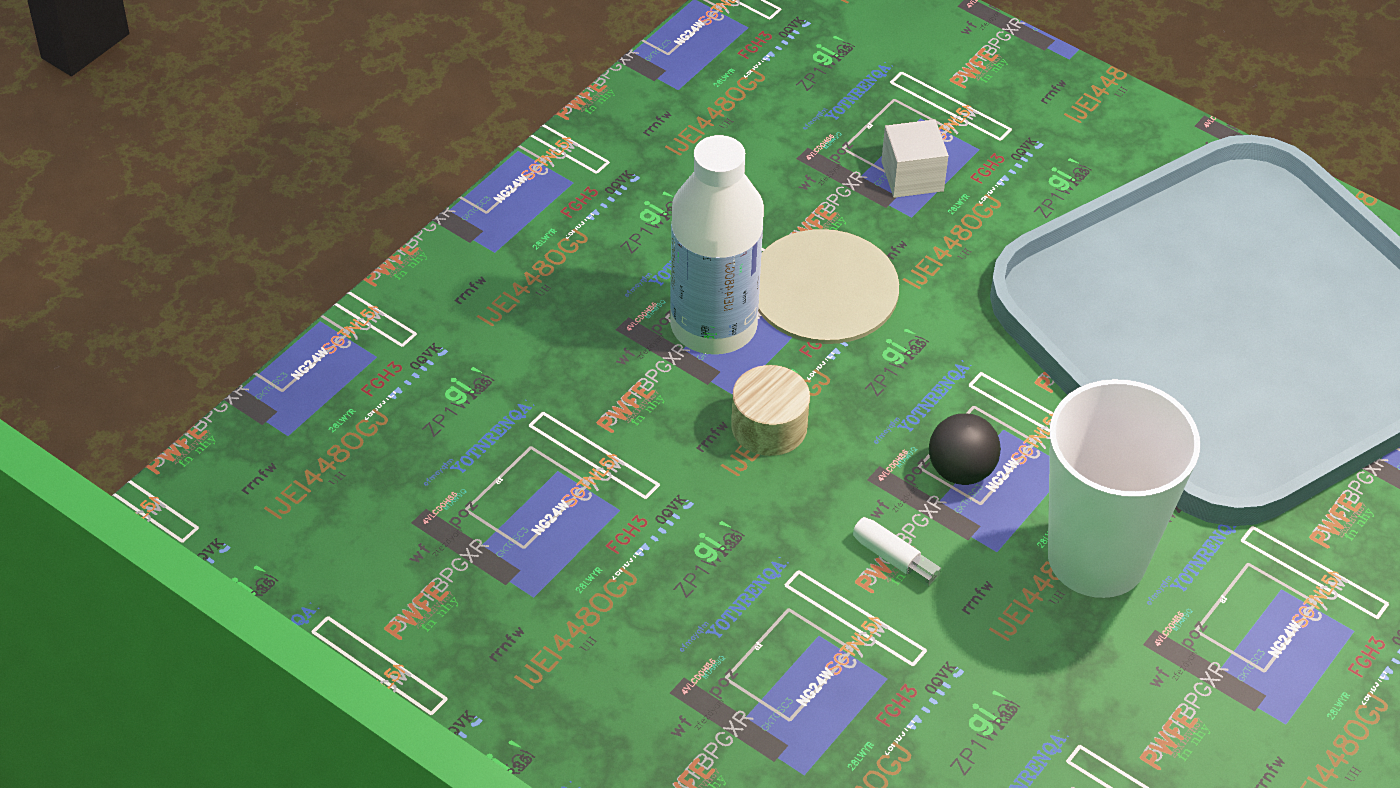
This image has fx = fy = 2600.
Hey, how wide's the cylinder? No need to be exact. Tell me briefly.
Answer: Edge to edge, the cylinder spans 4 centimetres.
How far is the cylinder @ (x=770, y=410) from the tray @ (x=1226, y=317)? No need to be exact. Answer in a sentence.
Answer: Measured point to point, the cylinder @ (x=770, y=410) and the tray @ (x=1226, y=317) are 31 centimetres apart.
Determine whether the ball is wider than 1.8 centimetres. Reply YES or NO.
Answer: YES.
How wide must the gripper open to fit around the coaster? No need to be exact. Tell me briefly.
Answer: The coaster has a width of 9 centimetres.
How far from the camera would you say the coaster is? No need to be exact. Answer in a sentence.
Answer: The distance from the camera to the coaster comes out to 165 centimetres.
